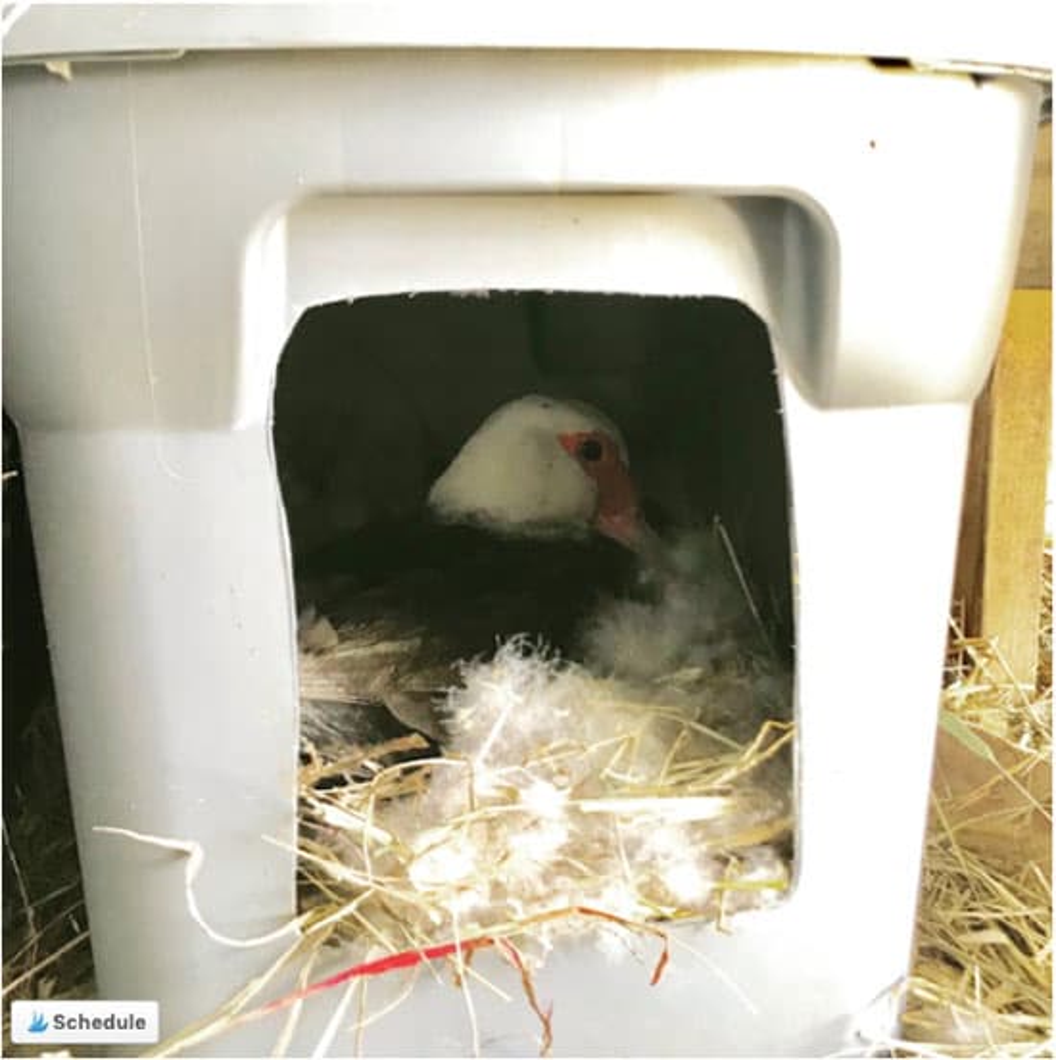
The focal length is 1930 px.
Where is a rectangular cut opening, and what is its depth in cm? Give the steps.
Position in the image: (540, 609)
Edge pixels: (517, 292), (546, 949)
Size in the image = √((546 - 517)² + (949 - 292)²) = 658 px
Real size ≈ 32.0 cm
Depth = focal length × real size / size in the image = 1930 × 32.0 / 658 = 93.9 cm
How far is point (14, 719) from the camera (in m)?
0.959
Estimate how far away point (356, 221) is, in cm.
73.3
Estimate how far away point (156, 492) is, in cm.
75.1
